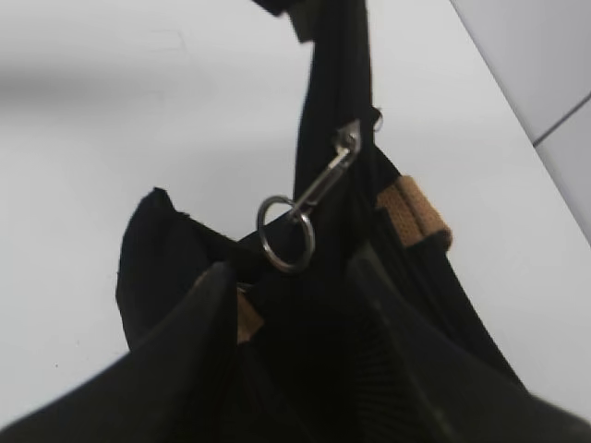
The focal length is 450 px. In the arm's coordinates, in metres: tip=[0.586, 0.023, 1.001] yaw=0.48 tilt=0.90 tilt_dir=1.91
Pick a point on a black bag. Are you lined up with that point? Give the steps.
Black bag: pixel (366, 345)
Going straight down, the gripper lands at: (232, 381)
Error right in the picture ≈ 0.011 m
Error up in the picture ≈ -0.015 m, after correcting for the viewing angle (in raw pixels, the point is above the landing spot)
Picture right, in the arm's axes = (cos(yaw), sin(yaw)) = (cos(0.48), sin(0.48)) = (0.887, 0.462)
Picture up, in the arm's axes = (-sin(yaw), cos(yaw)) = (-0.462, 0.887)
Move = error right × picture right + error up × picture up = 0.011 × (0.887, 0.462) + (-0.015) × (-0.462, 0.887) = (0.017, -0.008) m
New position = tip + move = (0.586, 0.023) + (0.017, -0.008) = (0.603, 0.015) m
Length of the move = √(0.017² + (-0.008)²) = 0.019 m
Lined up (within 0.02 m)? 0.019 < 0.02, so yes
